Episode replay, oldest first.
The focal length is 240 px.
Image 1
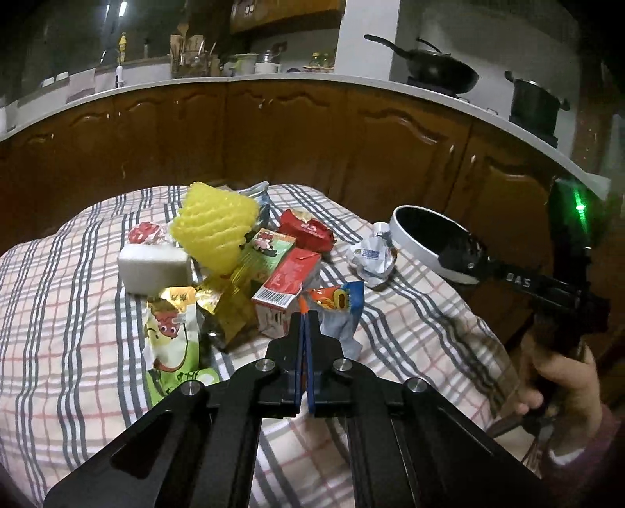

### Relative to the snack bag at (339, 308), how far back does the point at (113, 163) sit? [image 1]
~805 millimetres.

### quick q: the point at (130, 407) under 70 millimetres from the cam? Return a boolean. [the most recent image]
False

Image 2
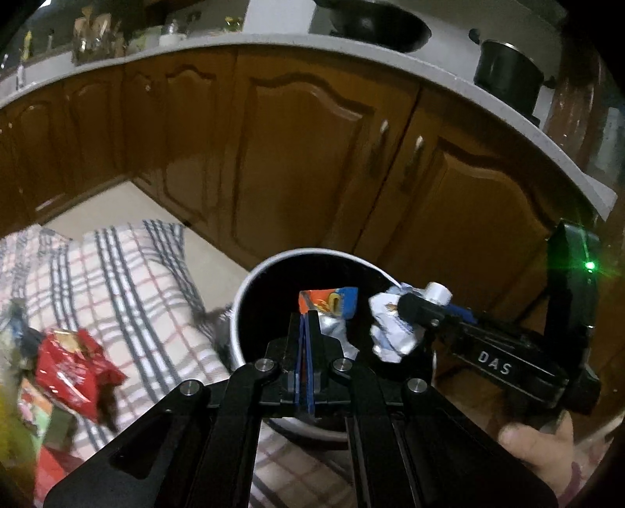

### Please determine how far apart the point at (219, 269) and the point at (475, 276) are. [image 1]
~212 millimetres.

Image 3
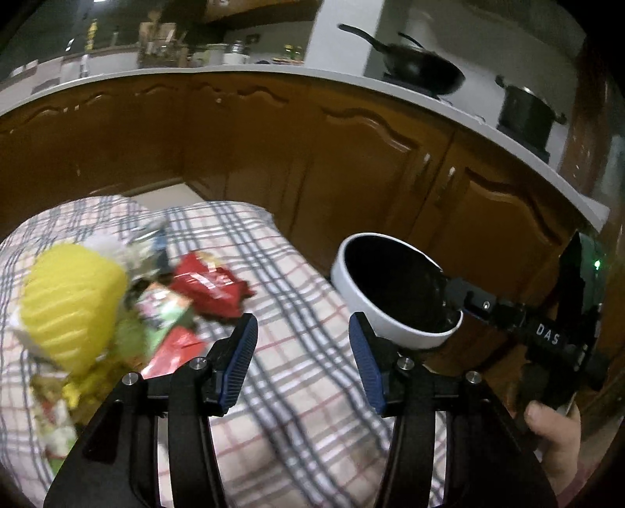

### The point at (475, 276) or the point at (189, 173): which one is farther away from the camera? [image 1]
The point at (189, 173).

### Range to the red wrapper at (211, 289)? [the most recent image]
~213 millimetres.

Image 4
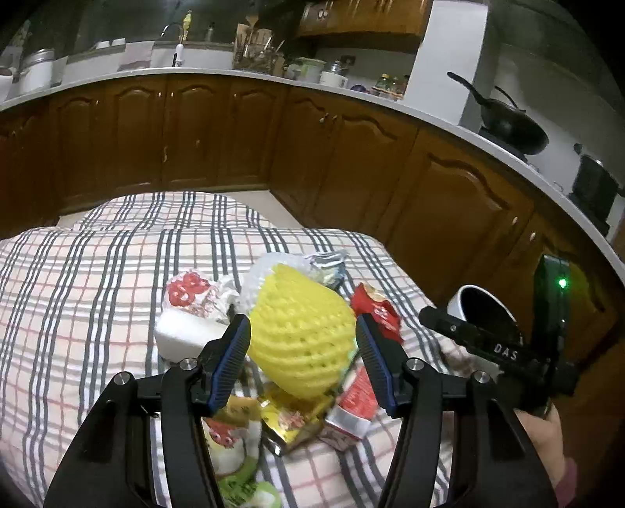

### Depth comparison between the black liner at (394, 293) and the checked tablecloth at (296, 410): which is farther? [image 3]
The black liner.

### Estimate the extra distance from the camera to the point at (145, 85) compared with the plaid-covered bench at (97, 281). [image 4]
~554 millimetres.

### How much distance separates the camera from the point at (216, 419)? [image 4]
~134 millimetres.

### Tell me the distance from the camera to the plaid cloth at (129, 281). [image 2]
~208 millimetres.

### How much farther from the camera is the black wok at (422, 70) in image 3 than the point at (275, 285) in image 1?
334 millimetres.

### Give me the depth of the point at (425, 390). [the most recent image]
~62 millimetres.

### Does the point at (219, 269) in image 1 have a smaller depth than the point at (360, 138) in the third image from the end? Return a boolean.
True

